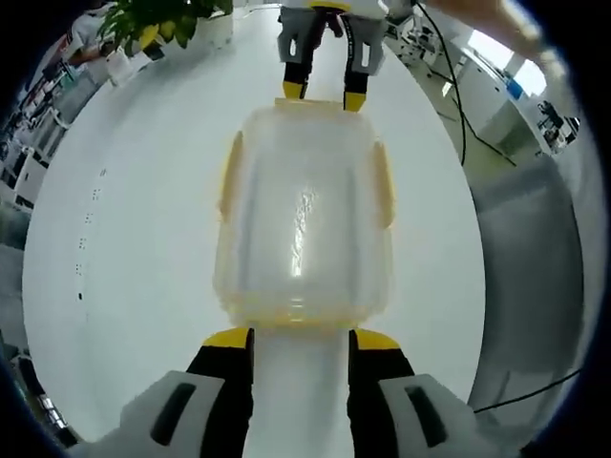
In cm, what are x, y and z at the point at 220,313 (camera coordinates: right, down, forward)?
(-7.6, 7.1, 16.8)

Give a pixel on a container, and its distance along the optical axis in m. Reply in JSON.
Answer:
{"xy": [229, 176], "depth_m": 0.202}

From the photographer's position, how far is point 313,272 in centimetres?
17.7

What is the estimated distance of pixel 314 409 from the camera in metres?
0.14

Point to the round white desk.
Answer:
[124, 239]

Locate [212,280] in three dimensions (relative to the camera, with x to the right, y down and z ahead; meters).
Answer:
(-0.085, 0.041, 0.176)

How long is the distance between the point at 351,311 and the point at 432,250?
11.9 cm

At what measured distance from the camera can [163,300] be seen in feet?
0.54

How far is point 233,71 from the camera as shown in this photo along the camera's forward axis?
10.94 inches

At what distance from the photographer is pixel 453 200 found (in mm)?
218

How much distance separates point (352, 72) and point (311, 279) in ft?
0.65

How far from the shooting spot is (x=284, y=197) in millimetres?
192

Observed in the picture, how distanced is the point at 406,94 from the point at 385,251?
0.33 metres

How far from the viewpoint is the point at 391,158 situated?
22.8cm

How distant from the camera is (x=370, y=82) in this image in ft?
0.93

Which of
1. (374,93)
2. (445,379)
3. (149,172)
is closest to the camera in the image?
(445,379)

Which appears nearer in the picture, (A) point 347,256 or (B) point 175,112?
(A) point 347,256

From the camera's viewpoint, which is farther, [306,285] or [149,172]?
[149,172]
